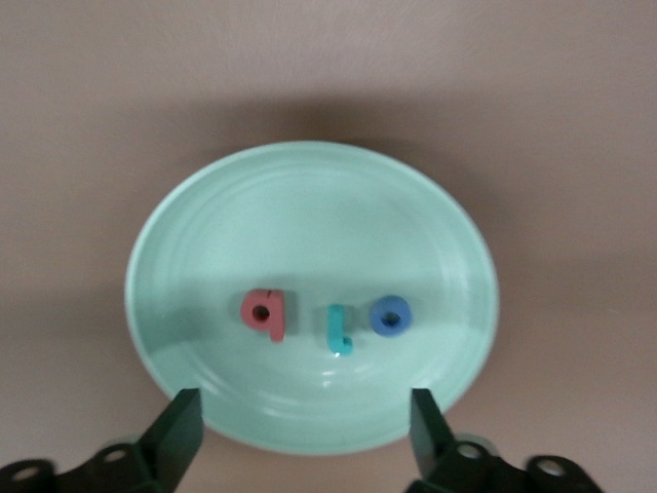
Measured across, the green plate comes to 19 cm.
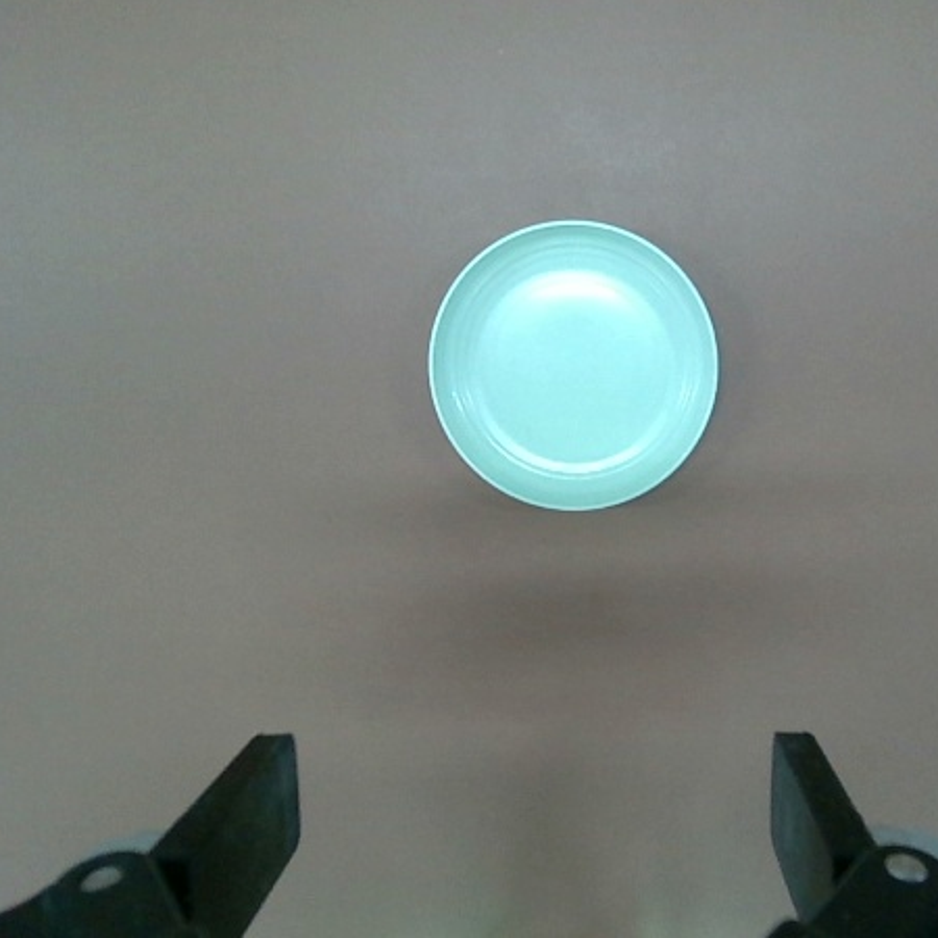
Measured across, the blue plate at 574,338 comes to 19 cm.
